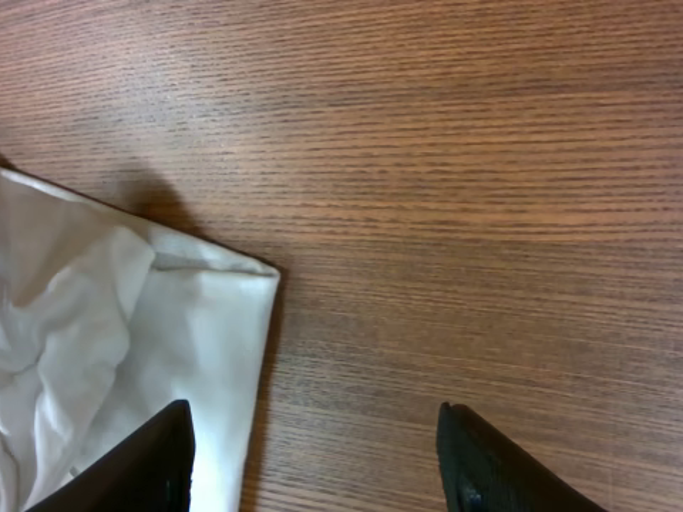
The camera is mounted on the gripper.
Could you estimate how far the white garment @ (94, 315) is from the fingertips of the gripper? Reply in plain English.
The gap between the jaw tips and the white garment @ (94, 315) is about 14.1 centimetres.
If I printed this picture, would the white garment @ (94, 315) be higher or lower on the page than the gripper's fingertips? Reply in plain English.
In the picture, the white garment @ (94, 315) appears higher than the gripper's fingertips.
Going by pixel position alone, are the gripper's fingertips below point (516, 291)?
Yes.
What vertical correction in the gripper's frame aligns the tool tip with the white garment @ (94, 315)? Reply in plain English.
The up/down offset of the white garment @ (94, 315) from the tool axis, in the end effector's frame, is 3.4 centimetres down.
